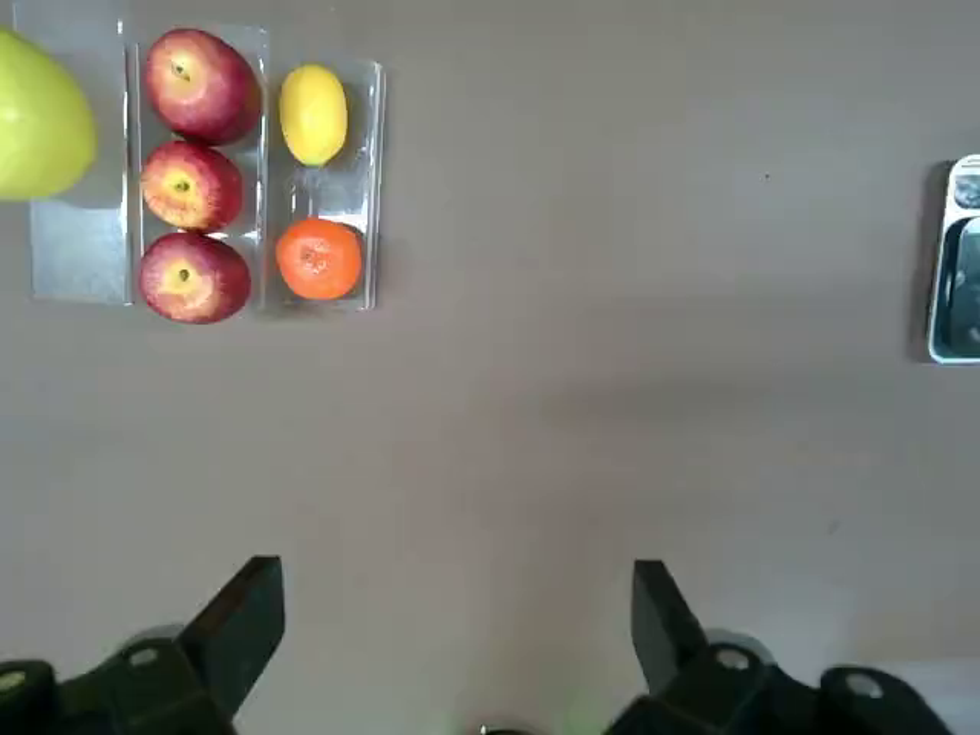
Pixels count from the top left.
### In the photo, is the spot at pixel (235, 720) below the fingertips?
yes

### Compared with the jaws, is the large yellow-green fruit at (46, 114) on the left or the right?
left

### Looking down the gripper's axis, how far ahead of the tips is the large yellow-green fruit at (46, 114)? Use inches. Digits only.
10.0

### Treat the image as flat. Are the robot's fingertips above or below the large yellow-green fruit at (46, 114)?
below

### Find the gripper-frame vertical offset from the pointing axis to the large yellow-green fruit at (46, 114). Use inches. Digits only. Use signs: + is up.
7.6

